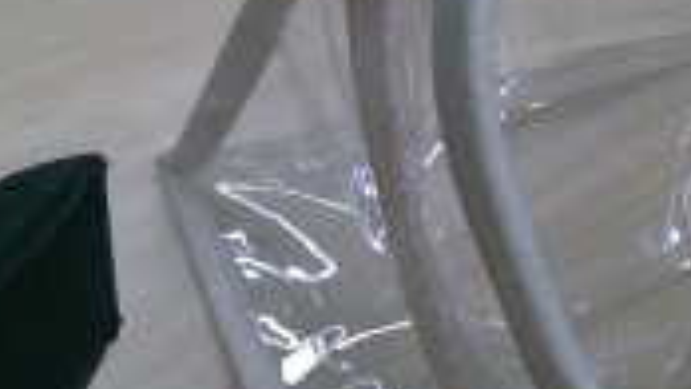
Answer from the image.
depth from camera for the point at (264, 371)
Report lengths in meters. 0.244
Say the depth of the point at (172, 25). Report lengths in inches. 11.7
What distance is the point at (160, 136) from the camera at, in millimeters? 276
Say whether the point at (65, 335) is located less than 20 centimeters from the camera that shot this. yes
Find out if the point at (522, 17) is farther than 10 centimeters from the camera yes
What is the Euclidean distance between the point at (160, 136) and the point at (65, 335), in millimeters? 197
